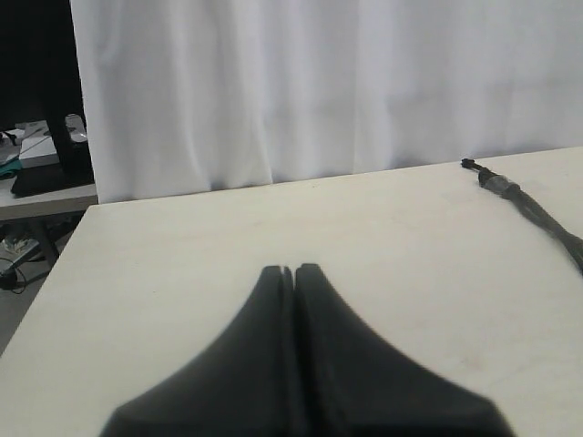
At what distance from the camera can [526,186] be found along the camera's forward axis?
25.40 inches

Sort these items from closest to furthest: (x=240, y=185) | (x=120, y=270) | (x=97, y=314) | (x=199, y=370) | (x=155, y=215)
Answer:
(x=199, y=370) < (x=97, y=314) < (x=120, y=270) < (x=155, y=215) < (x=240, y=185)

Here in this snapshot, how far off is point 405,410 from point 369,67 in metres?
0.656

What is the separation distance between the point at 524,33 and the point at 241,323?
74.7 cm

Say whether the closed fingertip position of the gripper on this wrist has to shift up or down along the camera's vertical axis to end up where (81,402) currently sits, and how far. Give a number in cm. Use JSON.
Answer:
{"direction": "down", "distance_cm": 13.1}

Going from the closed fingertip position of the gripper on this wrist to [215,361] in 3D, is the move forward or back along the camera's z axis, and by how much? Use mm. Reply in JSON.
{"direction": "back", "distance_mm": 48}

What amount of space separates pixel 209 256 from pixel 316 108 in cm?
28.4

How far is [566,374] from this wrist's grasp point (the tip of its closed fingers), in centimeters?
32.9

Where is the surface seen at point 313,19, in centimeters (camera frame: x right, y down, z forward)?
(3.3, -24.9, 62.9)

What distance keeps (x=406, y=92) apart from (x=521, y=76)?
0.185 m

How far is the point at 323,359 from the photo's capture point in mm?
71

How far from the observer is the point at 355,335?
80 millimetres

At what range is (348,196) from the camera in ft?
2.160

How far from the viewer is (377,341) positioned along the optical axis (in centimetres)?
7.8

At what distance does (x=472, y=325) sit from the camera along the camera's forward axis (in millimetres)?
405

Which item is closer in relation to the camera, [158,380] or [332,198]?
[158,380]

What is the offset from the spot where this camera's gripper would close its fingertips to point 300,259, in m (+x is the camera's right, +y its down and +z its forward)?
(0.010, 0.040, 0.400)

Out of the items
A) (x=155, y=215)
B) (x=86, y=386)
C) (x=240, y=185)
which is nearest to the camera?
(x=86, y=386)

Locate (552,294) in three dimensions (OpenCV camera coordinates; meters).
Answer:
(0.251, 0.092, 0.434)

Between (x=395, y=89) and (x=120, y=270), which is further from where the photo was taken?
(x=395, y=89)

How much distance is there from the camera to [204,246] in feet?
1.845

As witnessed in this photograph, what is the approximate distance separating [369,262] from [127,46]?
1.404 ft

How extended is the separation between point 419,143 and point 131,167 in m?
0.457

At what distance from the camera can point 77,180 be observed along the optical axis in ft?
2.617

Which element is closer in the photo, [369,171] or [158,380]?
[158,380]

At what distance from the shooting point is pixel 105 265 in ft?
1.772

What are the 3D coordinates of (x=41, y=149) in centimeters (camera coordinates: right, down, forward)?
(-49.3, -9.6, 89.8)
